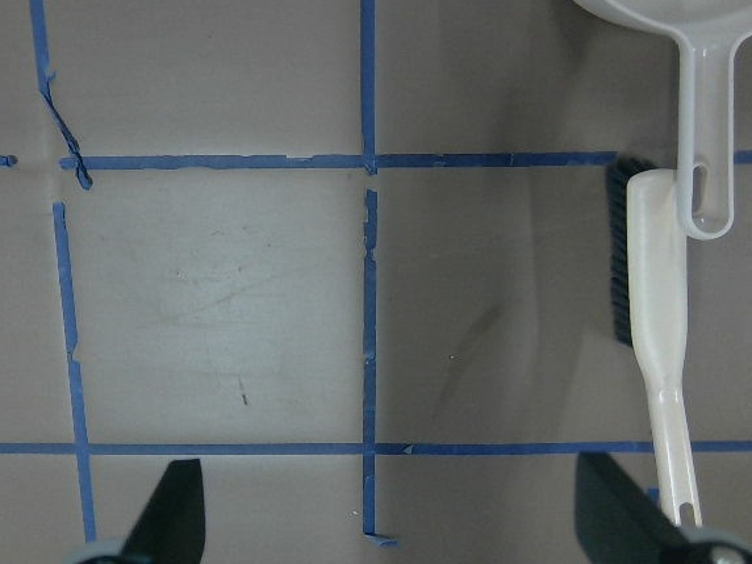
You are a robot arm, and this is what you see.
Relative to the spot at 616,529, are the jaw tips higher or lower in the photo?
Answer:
Higher.
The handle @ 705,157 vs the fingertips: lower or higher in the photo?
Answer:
Higher.
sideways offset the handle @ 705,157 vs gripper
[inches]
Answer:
Right by 8.5 inches.
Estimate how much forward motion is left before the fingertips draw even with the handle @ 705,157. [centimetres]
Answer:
23.5 centimetres.
